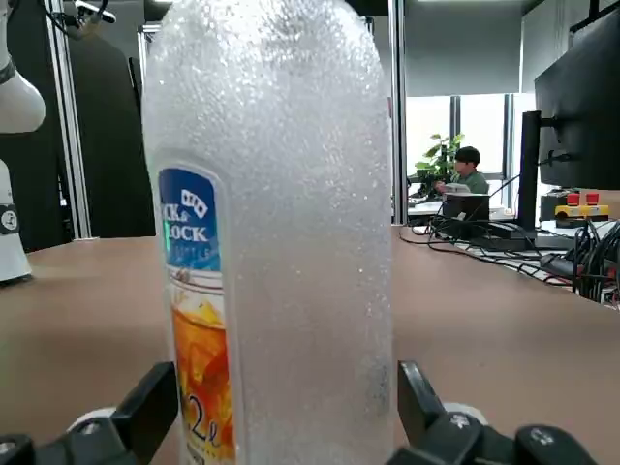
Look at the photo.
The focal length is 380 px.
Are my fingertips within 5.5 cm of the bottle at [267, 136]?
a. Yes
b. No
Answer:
b. No
